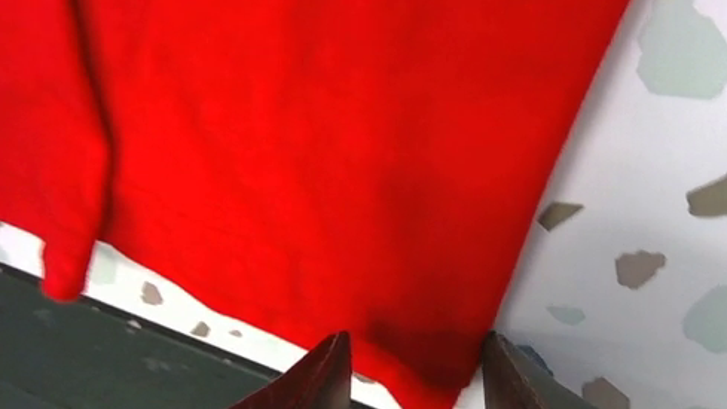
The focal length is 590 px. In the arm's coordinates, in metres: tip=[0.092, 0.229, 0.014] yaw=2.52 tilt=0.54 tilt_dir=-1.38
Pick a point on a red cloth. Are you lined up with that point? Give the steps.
Red cloth: pixel (342, 94)
Going straight down, the gripper lands at: (421, 342)
Offset right in the image ≈ -0.018 m
Offset up in the image ≈ 0.061 m
Image right, in the arm's axes = (cos(yaw), sin(yaw)) = (cos(2.52), sin(2.52)) = (-0.813, 0.582)
Image up, in the arm's axes = (-sin(yaw), cos(yaw)) = (-0.582, -0.813)
Move = offset right * image right + offset up * image up = -0.018 * (-0.813, 0.582) + 0.061 * (-0.582, -0.813) = (-0.021, -0.060) m
Goal = tip + move = (0.092, 0.229) + (-0.021, -0.060) = (0.071, 0.169) m
Length of the move = sqrt((-0.021)^2 + (-0.060)^2) = 0.064 m
Lined up (within 0.02 m)? 0.064 >= 0.02, so no
